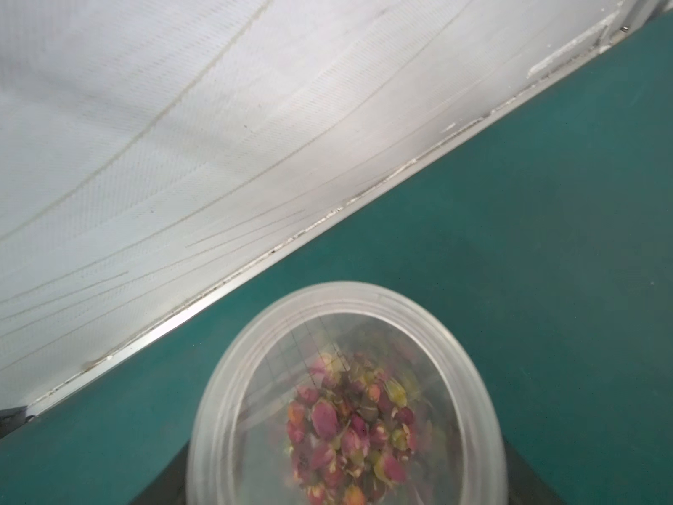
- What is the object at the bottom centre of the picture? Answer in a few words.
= A clear container of dried rosebuds
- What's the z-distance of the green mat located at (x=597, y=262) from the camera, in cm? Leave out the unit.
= 18.4
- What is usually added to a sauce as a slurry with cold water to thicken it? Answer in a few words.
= Cornstarch
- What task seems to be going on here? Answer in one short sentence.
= The gripper seems to be picking up or moving a clear container of dried flowers.
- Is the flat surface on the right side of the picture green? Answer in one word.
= Yes
